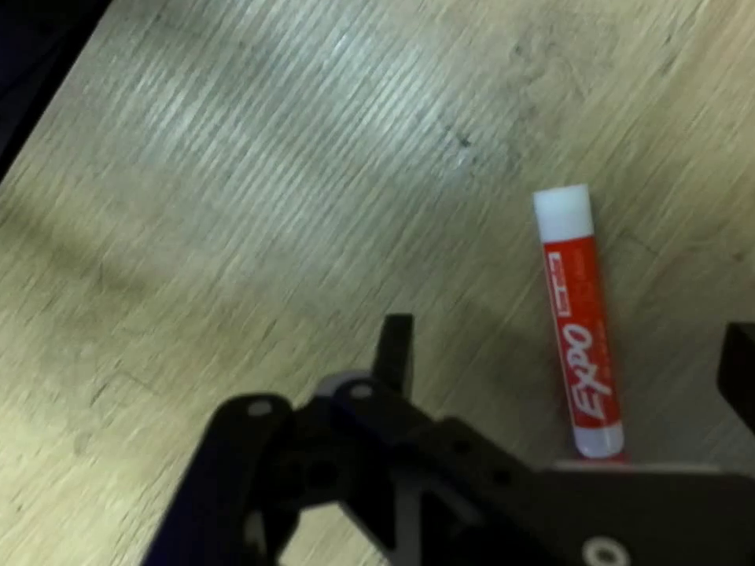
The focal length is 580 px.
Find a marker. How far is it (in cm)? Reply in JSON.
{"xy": [560, 205], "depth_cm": 18.3}
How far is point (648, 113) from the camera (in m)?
0.19
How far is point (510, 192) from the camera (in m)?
0.20
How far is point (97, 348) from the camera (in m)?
0.21
